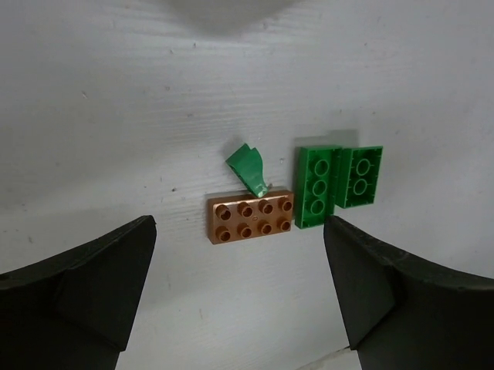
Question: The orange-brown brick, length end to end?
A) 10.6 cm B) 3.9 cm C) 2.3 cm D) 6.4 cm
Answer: D

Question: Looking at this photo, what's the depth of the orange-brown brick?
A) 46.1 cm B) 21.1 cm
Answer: B

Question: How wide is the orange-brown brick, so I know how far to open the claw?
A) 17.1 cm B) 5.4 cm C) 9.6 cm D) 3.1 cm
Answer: D

